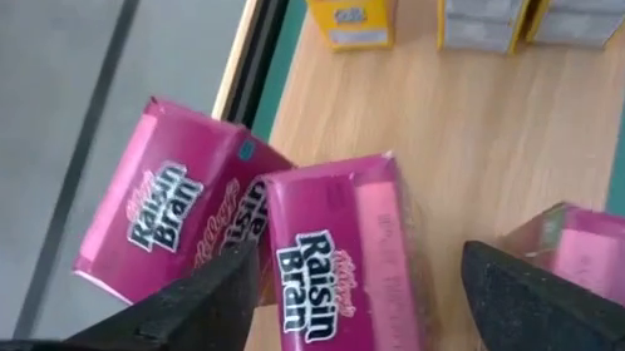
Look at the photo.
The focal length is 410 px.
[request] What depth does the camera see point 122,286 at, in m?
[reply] 0.134 meters
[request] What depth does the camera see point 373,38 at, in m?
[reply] 0.245 meters
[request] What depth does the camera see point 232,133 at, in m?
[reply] 0.138 meters
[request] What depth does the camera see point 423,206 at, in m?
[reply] 0.230 meters
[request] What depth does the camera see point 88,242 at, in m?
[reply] 0.142 meters
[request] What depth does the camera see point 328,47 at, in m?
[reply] 0.269 meters
